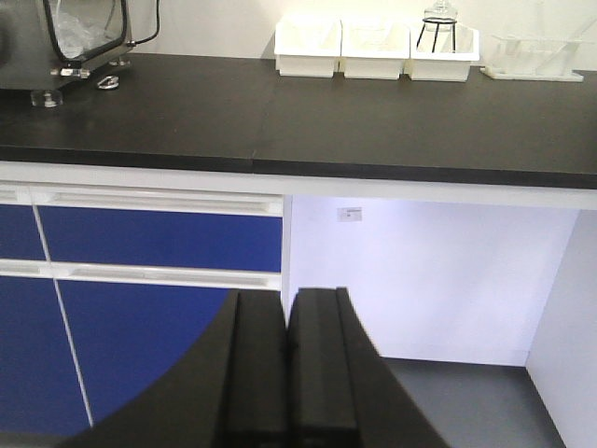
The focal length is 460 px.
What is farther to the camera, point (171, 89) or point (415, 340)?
point (415, 340)

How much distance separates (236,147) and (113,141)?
0.612 ft

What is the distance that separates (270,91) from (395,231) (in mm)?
452

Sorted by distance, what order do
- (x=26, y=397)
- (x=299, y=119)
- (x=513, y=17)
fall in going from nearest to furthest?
(x=299, y=119), (x=26, y=397), (x=513, y=17)

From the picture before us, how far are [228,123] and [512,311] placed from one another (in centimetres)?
91.4

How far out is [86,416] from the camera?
0.97 meters

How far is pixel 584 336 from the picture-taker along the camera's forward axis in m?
1.02

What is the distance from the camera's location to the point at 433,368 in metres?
1.32

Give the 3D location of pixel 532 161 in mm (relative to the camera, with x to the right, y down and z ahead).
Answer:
(349, -64, 663)

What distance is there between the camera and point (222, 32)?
1.27 meters

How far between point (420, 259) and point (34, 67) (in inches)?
36.40

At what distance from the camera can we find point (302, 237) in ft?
3.75

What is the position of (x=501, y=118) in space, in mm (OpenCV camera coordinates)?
(387, -159, 840)

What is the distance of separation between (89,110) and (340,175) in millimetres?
480

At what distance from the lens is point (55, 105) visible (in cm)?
84.6

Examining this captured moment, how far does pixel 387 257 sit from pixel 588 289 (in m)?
0.43

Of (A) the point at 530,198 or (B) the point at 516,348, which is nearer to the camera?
(A) the point at 530,198

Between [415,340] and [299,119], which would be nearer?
[299,119]

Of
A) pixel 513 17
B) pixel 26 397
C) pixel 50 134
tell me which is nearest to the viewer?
pixel 50 134

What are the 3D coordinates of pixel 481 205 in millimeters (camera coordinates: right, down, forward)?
(453, 0, 1079)

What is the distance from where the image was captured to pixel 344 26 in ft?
3.56

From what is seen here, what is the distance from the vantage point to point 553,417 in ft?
3.72

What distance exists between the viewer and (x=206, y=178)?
67.8 centimetres
